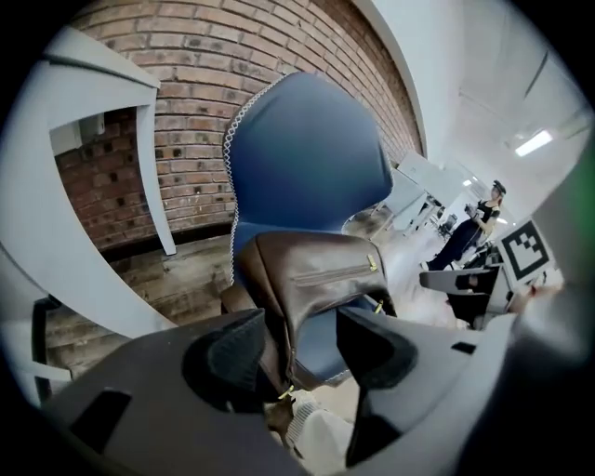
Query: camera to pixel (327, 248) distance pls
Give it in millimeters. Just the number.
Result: 281
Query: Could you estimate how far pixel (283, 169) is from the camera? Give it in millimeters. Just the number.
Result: 284
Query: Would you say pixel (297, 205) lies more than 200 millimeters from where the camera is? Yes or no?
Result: Yes.
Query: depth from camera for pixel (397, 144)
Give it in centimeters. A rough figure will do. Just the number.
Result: 125
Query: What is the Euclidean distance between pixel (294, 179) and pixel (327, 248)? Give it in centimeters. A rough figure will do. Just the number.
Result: 17
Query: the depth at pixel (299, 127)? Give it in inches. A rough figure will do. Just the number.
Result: 10
